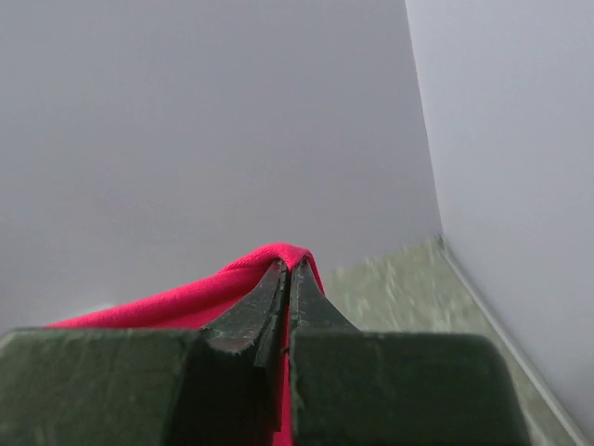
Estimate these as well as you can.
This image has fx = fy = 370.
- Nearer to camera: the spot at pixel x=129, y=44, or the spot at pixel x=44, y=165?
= spot at pixel x=129, y=44
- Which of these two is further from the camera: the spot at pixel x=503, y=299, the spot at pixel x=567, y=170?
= spot at pixel x=503, y=299
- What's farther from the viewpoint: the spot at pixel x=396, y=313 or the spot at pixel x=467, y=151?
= spot at pixel x=396, y=313
